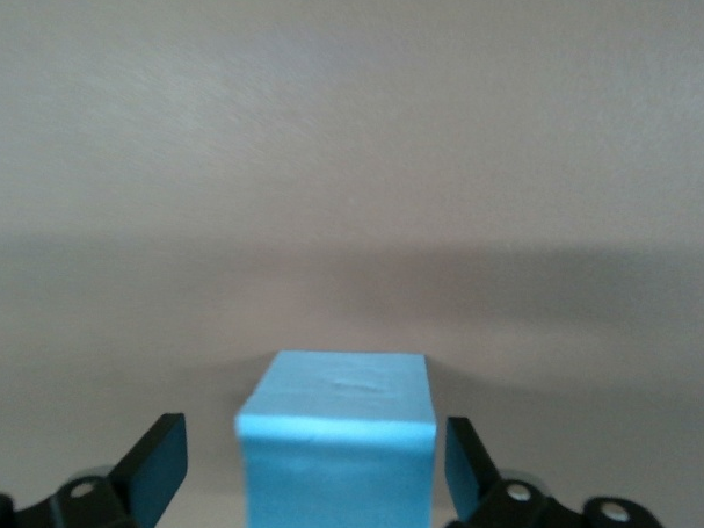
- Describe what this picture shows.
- A light blue block sits between the two black fingers of a gripper, against a plain greyish surface.
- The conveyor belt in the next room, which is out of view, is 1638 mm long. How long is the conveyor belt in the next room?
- 1638 mm
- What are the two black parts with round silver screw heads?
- They are the fingers of a gripper.
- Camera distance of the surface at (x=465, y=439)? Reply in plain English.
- Close to 5 inches.
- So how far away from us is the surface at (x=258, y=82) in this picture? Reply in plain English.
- About 7 inches from the camera.
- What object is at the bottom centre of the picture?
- It is a light blue block.
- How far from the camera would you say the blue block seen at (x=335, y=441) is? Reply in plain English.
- It's roughly 5 inches from the lens.
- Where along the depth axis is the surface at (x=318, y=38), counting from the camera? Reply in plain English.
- About 7 inches.
